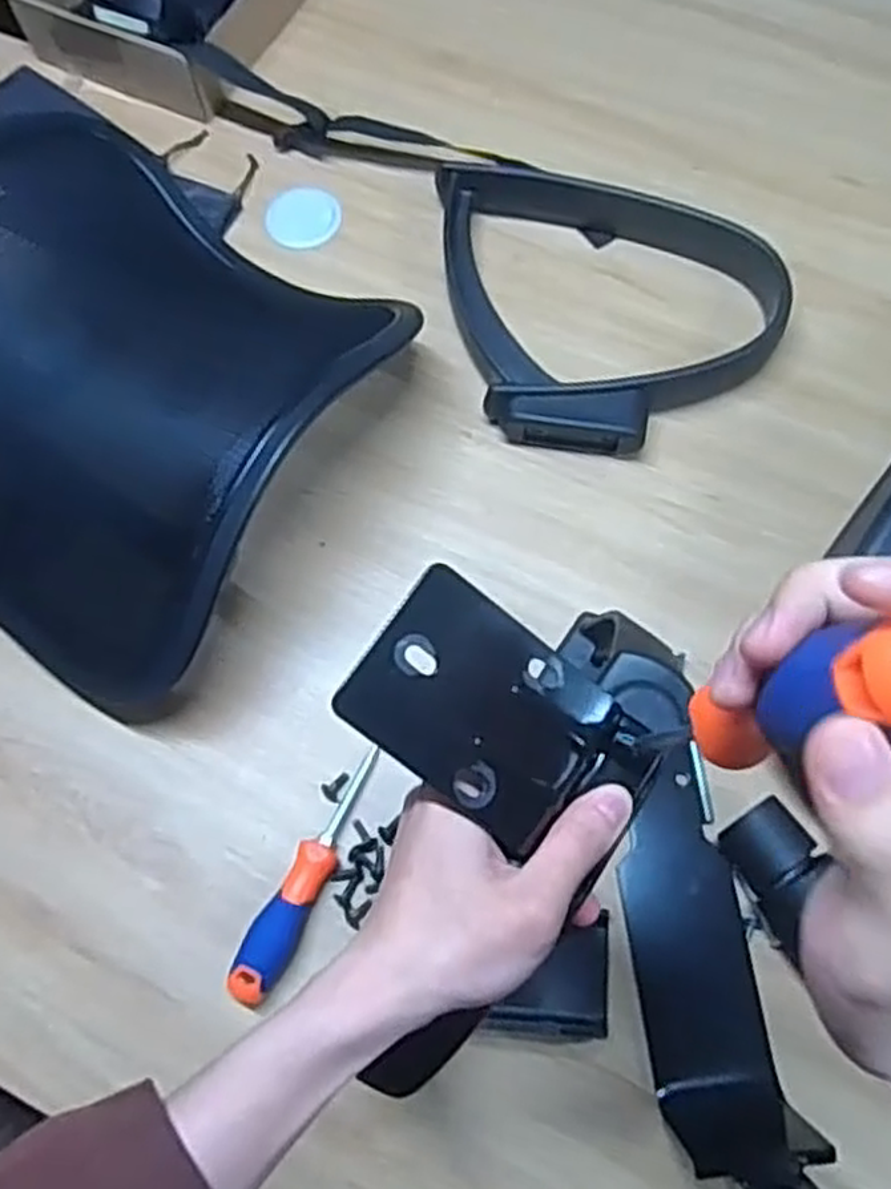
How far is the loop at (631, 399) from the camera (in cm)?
79.1
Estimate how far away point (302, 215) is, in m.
0.85
